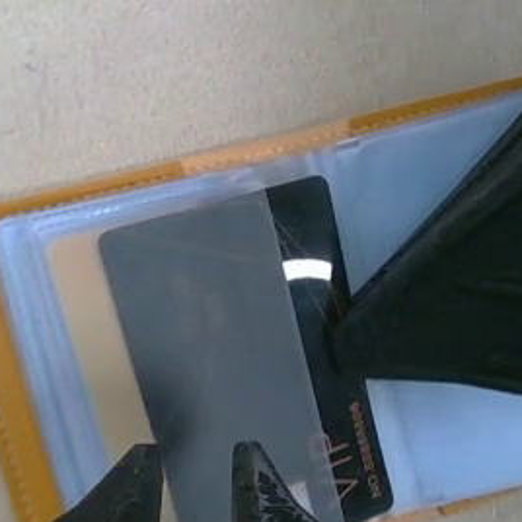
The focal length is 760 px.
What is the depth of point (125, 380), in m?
0.174
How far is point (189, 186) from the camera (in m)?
0.176
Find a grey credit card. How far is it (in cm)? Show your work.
Pixel: (199, 289)
Opposite edges: (148, 413), (308, 371)
Apparent size = sqrt((308 - 148)**2 + (413 - 371)**2) = 165 px
Physical size ~ 3.9 cm
Distance = focal length * physical size / apparent size = 760 * 3.9 / 165 = 18.0 cm
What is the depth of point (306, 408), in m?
0.181
